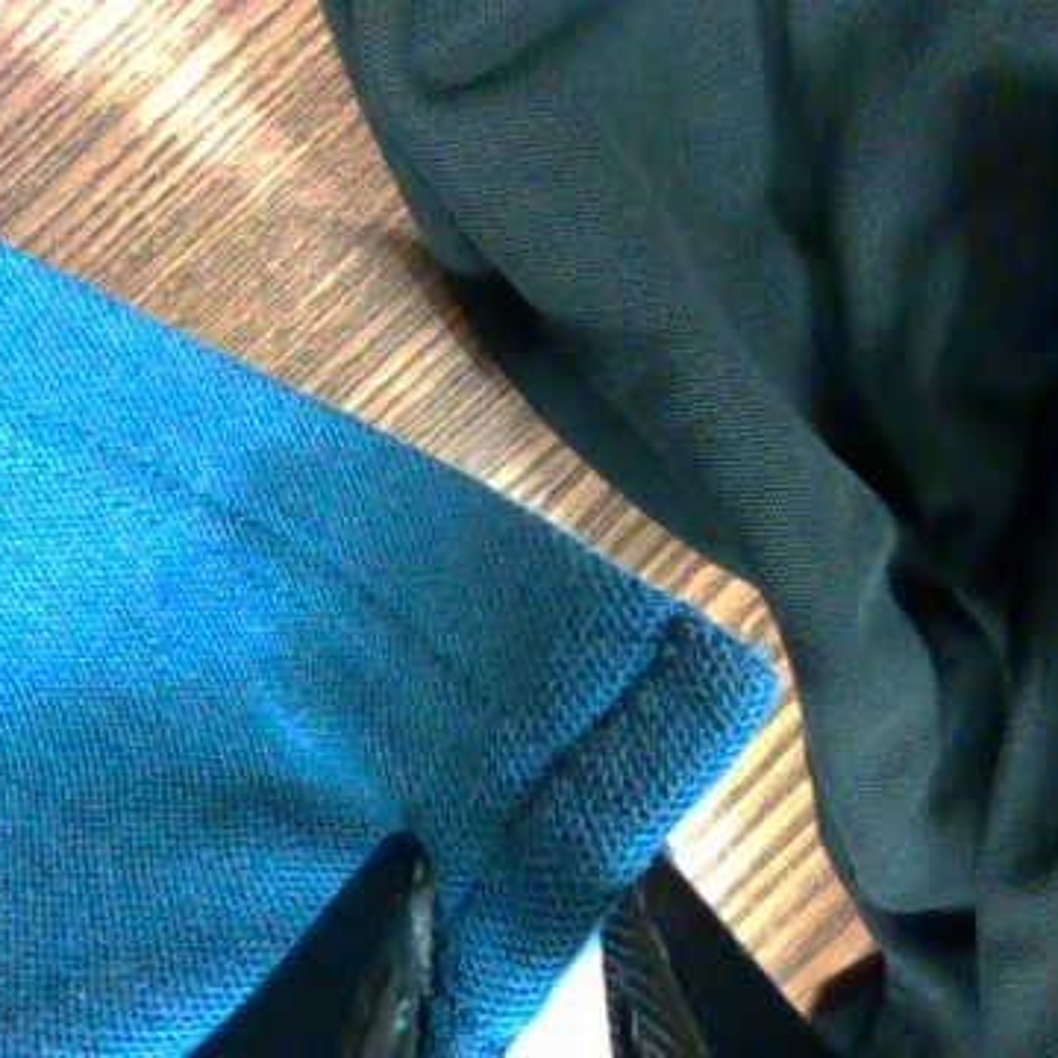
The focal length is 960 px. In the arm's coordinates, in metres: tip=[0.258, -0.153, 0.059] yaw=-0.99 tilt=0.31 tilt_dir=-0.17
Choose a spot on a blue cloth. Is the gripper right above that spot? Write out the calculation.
Blue cloth: pixel (69, 636)
Going straight down, the gripper lands at: (517, 876)
Error right in the image ≈ -0.053 m
Error up in the image ≈ 0.012 m
Image right, in the arm's axes = (cos(yaw), sin(yaw)) = (cos(-0.99), sin(-0.99)) = (0.549, -0.836)
Image up, in the arm's axes = (-sin(yaw), cos(yaw)) = (0.836, 0.549)
Move = error right × image right + error up × image up = -0.053 × (0.549, -0.836) + 0.012 × (0.836, 0.549) = (-0.019, 0.051) m
New position = tip + move = (0.258, -0.153) + (-0.019, 0.051) = (0.239, -0.102) m
Distance to move = √((-0.019)² + 0.051²) = 0.054 m
Lined up (within 0.02 m)? 0.054 ≥ 0.02, so no
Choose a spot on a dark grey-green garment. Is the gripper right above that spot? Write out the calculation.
Dark grey-green garment: pixel (930, 274)
Going straight down, the gripper lands at: (517, 876)
Error right in the image ≈ 0.076 m
Error up in the image ≈ 0.063 m
Image right, in the arm's axes = (cos(yaw), sin(yaw)) = (cos(-0.99), sin(-0.99)) = (0.549, -0.836)
Image up, in the arm's axes = (-sin(yaw), cos(yaw)) = (0.836, 0.549)
Move = error right × image right + error up × image up = 0.076 × (0.549, -0.836) + 0.063 × (0.836, 0.549) = (0.094, -0.029) m
New position = tip + move = (0.258, -0.153) + (0.094, -0.029) = (0.352, -0.182) m
Distance to move = √(0.094² + (-0.029)²) = 0.098 m
Lined up (within 0.02 m)? 0.098 ≥ 0.02, so no
